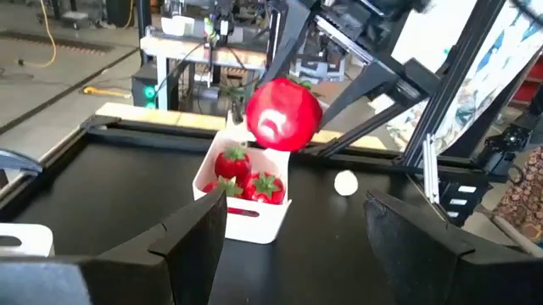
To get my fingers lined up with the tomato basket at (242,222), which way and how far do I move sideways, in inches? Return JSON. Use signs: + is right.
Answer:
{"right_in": -2}
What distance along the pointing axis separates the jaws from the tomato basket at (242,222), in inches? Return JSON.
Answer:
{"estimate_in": 9}
